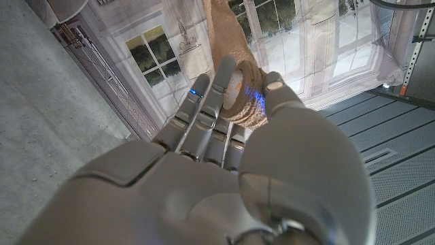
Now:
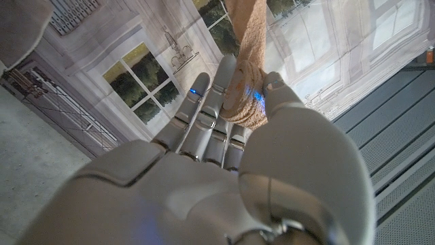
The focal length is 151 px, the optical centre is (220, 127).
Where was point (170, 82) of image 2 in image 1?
[176, 61]
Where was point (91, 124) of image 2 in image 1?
[111, 77]
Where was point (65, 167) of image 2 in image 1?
[86, 103]
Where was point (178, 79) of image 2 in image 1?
[182, 60]
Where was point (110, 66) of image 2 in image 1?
[132, 37]
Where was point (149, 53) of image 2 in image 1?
[163, 34]
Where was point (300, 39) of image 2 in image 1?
[277, 56]
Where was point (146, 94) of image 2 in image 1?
[156, 65]
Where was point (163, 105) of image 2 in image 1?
[167, 76]
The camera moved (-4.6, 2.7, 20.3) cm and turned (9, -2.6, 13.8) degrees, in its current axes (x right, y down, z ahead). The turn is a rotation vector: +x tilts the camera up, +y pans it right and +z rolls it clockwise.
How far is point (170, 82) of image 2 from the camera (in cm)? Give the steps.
Same point in image 1: (176, 61)
Lens distortion: small, but non-square pixels can throw off triangulation
Estimated depth: about 52.4 cm
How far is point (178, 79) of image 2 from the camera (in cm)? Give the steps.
Same point in image 1: (182, 60)
Lens distortion: small, but non-square pixels can throw off triangulation
Estimated depth: about 52.0 cm
